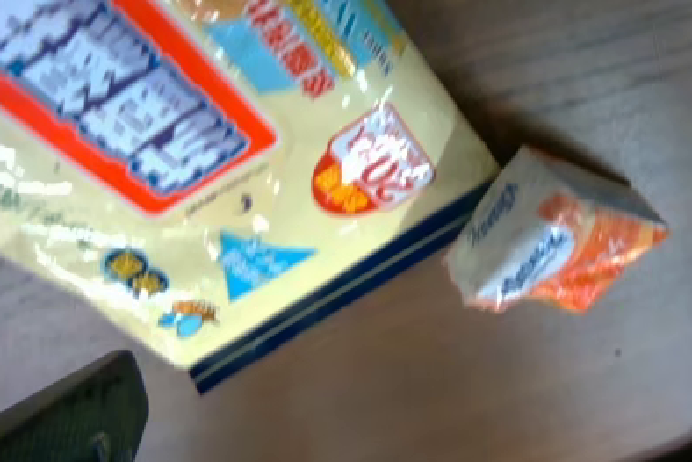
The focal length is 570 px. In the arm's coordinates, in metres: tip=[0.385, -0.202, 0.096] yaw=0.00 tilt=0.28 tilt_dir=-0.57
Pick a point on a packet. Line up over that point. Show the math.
Packet: at (158, 106)
Where the gripper would land: (358, 134)
Gap right in the picture ~ -0.047 m
Gap up in the picture ~ 0.019 m
Picture right, in the arm's axes = (cos(yaw), sin(yaw)) = (cos(0.00), sin(0.00)) = (1.000, 0.000)
Picture up, in the arm's axes = (-sin(yaw), cos(yaw)) = (0.000, 1.000)
Move = gap right * picture right + gap up * picture up = -0.047 * (1.000, 0.000) + 0.019 * (0.000, 1.000) = (-0.047, 0.019) m
Goal = tip + move = (0.385, -0.202) + (-0.047, 0.019) = (0.338, -0.183) m
Length of the move = sqrt((-0.047)**2 + 0.019**2) = 0.051 m
Lined up before moving (within 0.02 m)? 0.051 >= 0.02, so no
